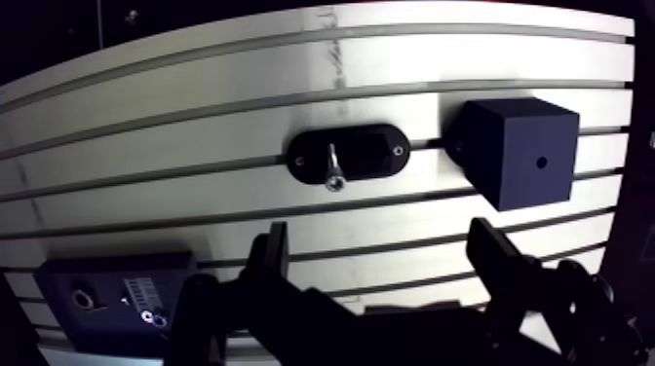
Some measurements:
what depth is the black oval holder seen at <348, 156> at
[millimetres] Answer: 303 mm
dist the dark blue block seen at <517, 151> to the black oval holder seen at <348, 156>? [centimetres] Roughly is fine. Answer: 13 cm
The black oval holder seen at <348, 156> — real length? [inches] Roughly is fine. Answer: 4 in
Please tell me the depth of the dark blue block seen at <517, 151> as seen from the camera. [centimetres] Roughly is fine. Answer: 24 cm
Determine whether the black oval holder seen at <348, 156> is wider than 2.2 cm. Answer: yes
